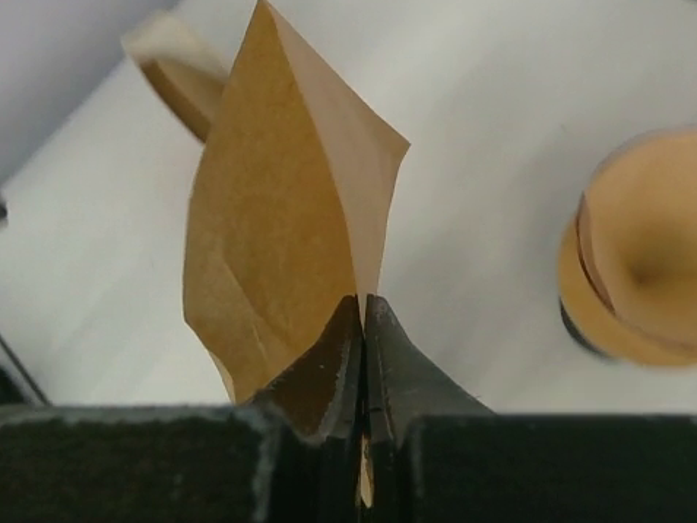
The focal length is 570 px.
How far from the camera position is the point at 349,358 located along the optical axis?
0.099 m

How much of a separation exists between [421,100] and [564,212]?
17.8 cm

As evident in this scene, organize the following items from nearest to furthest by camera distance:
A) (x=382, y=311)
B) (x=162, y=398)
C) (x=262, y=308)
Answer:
1. (x=382, y=311)
2. (x=262, y=308)
3. (x=162, y=398)

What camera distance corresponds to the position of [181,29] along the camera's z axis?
522mm

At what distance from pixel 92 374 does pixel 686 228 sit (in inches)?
20.88

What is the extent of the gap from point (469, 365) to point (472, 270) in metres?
0.083

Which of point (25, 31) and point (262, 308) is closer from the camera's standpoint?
point (262, 308)

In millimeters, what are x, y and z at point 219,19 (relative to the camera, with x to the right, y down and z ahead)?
(-147, -277, 649)

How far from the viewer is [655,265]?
32.2 centimetres

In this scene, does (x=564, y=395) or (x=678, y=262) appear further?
(x=564, y=395)

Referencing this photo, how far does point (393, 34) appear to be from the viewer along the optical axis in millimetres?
587

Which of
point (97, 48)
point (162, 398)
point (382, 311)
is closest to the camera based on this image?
point (382, 311)

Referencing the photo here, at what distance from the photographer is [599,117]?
1.671 ft

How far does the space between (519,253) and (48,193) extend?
51.4 centimetres

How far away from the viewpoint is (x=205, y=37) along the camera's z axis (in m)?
0.647

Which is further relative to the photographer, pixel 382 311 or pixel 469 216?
pixel 469 216

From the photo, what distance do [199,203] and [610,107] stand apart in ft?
1.555

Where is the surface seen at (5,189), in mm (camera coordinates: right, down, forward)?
(-399, -84, 671)

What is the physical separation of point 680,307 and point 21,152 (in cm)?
71.8

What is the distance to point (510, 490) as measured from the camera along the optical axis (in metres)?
0.032

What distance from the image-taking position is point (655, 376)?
0.444 meters

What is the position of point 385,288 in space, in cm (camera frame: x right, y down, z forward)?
(3.4, 2.4, 52.2)

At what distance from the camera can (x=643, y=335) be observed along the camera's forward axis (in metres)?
0.263
